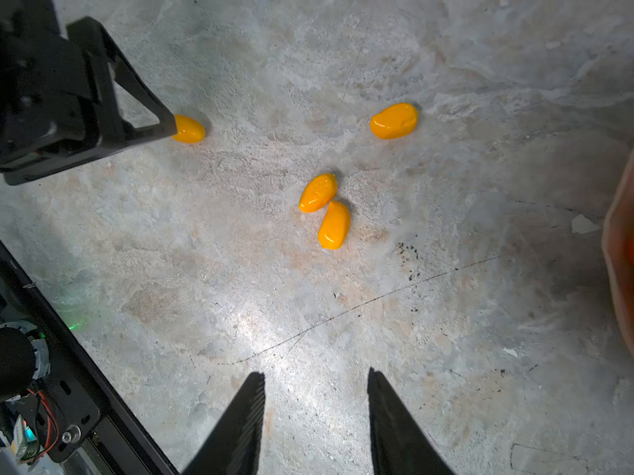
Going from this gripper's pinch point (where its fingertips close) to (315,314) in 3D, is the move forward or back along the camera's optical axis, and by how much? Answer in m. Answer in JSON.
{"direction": "forward", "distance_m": 0.146}

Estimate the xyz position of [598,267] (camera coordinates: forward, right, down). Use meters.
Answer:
(0.215, 0.224, 0.022)

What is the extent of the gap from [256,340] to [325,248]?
0.10 metres

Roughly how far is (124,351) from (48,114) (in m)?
0.22

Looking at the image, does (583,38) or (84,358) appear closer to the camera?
(583,38)

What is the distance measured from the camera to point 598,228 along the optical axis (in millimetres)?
216

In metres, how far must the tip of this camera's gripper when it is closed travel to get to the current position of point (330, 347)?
0.15

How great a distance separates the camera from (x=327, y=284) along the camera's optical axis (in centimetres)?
24.1

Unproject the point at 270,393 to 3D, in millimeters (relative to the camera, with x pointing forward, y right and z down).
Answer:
(243, -42, 132)

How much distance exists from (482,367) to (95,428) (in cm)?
36.1

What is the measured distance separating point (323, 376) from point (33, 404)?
282mm

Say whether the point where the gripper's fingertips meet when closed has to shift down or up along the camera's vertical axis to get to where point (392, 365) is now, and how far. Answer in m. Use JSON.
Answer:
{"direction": "down", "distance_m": 0.053}

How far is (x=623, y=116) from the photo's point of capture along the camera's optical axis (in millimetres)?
217

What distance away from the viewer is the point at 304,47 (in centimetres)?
25.3

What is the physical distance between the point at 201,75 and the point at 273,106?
83 millimetres

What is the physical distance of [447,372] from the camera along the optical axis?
0.23m

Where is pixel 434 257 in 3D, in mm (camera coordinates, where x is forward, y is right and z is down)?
(231, 101, 16)

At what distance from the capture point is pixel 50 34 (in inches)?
4.74

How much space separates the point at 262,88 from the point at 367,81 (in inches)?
3.93

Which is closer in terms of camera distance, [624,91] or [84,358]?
[624,91]

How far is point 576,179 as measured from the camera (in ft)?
0.72

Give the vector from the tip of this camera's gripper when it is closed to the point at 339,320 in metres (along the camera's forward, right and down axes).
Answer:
(0.143, 0.022, 0.019)

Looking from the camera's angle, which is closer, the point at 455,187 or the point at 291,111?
the point at 455,187

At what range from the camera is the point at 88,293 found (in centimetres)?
27.0

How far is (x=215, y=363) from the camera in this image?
9.86 inches
